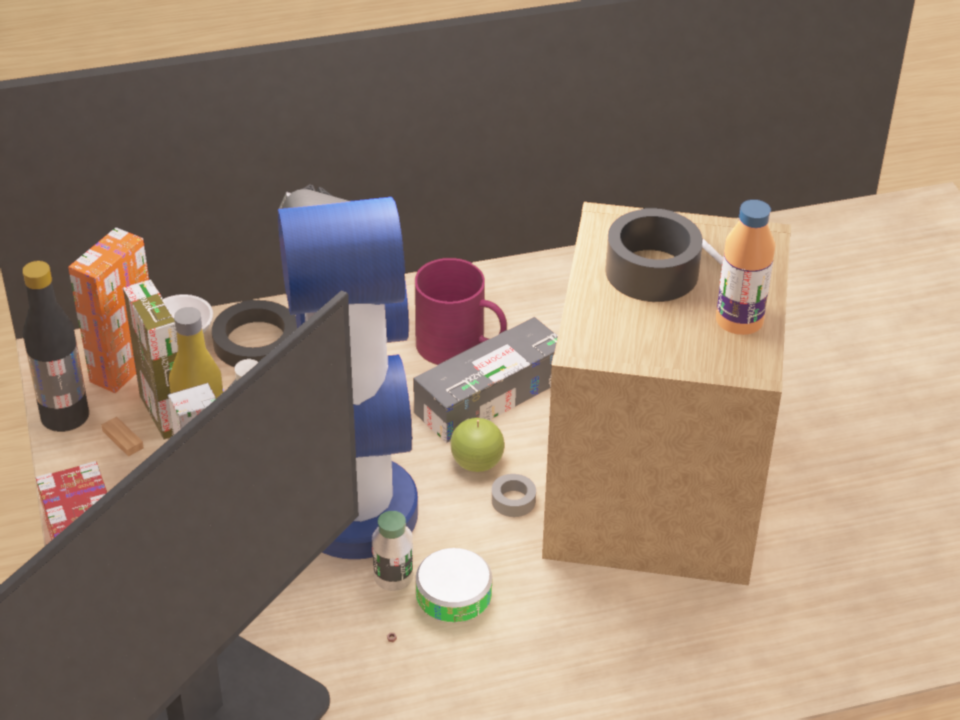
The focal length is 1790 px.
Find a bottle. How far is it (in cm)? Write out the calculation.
Pixel: (52, 355)
Edges: (26, 351), (76, 341)
Size in the image = √((76 − 26)² + (351 − 341)²) = 51 px
Real size ≈ 5.9 cm
Depth = focal length × real size ÷ size in the image = 1790 × 5.9 ÷ 51 = 207.1 cm
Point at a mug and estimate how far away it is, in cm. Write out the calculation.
Pixel: (451, 309)
Edges: (426, 264), (468, 348)
Size in the image = √((468 − 426)² + (348 − 264)²) = 94 px
Real size ≈ 12.1 cm
Depth = focal length × real size ÷ size in the image = 1790 × 12.1 ÷ 94 = 230.4 cm
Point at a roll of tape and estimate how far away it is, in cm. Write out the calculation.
Pixel: (510, 504)
Edges: (491, 495), (535, 495)
Size in the image = 535 − 491 = 44 px
Real size ≈ 5.1 cm
Depth = focal length × real size ÷ size in the image = 1790 × 5.1 ÷ 44 = 207.5 cm
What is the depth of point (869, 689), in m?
1.91
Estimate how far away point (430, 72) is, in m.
2.48
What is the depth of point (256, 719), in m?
1.86
